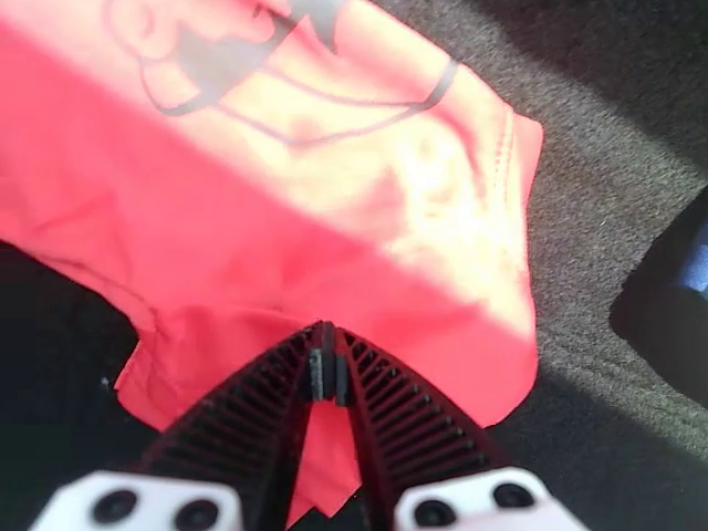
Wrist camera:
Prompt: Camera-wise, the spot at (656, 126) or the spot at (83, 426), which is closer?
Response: the spot at (656, 126)

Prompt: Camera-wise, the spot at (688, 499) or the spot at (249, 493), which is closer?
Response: the spot at (249, 493)

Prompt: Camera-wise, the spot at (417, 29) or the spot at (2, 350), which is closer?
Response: the spot at (417, 29)

